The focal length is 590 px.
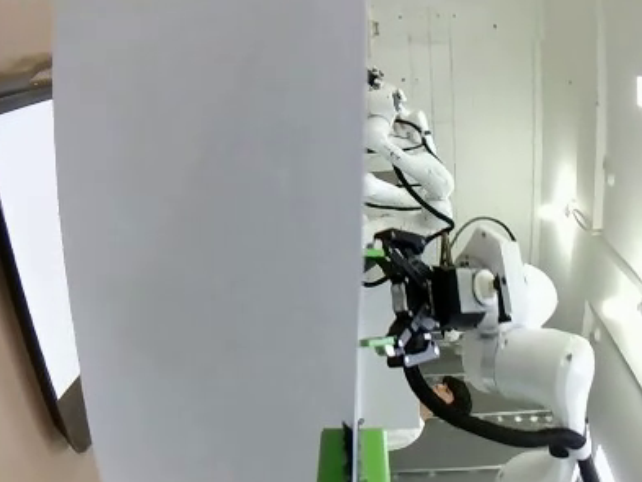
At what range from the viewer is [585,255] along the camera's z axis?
421.5 cm

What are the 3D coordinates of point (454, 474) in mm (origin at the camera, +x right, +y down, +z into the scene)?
(1020, 1776, 4171)

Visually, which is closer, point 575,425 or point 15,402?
point 15,402

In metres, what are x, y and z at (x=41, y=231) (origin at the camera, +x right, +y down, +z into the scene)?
(-0.288, -0.013, 0.563)

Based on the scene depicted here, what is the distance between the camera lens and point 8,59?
509mm

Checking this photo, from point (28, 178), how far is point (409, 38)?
5039mm

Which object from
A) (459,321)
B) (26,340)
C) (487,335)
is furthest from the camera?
(487,335)

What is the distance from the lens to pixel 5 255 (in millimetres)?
489

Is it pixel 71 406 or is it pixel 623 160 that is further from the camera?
pixel 623 160

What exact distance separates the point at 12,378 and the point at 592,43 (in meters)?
4.135

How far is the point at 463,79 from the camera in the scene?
5187 mm

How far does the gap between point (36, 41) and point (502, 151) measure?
5201mm

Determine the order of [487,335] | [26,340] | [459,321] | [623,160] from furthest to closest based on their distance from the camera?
[623,160]
[487,335]
[459,321]
[26,340]

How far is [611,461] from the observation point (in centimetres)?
341.3

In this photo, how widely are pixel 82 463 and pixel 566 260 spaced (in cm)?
469.3

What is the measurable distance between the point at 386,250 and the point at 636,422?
3.265 meters

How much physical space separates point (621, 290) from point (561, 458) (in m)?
3.220

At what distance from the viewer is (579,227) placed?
431.0 cm

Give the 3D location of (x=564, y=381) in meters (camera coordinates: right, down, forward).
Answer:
(0.292, 0.166, 0.652)

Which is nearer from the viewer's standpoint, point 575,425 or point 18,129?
point 18,129

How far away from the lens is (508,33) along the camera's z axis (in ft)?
16.212

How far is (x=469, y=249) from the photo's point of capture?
66.8 centimetres

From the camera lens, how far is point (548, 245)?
16.847ft
